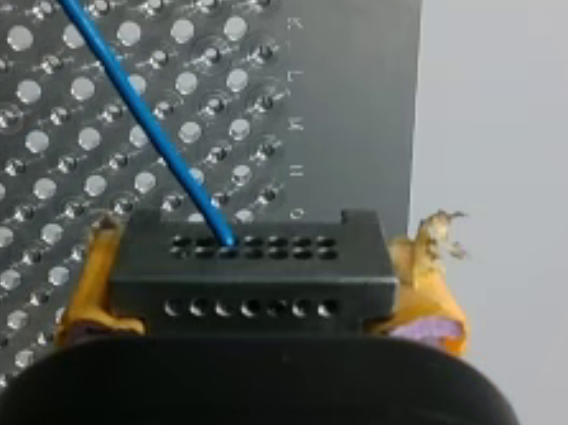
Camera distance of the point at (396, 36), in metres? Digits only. 0.309
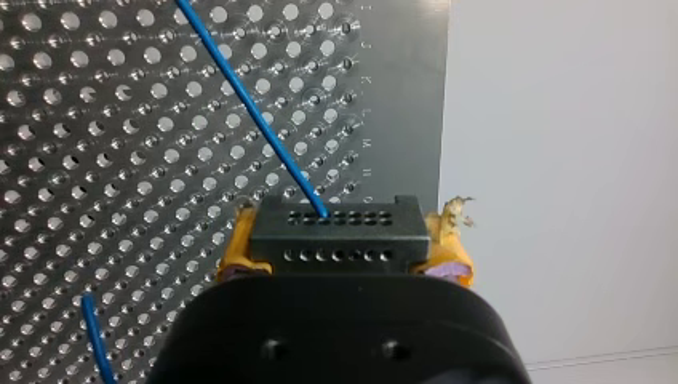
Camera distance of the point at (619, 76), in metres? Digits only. 0.414
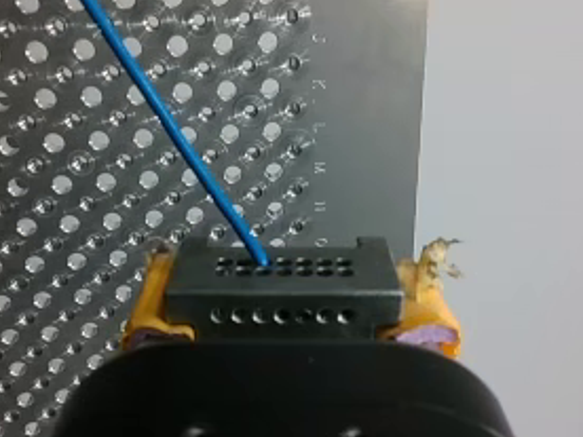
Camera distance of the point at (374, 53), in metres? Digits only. 0.301
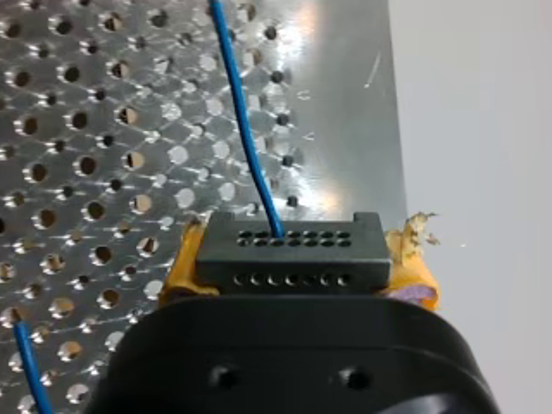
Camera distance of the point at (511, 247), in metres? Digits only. 0.295
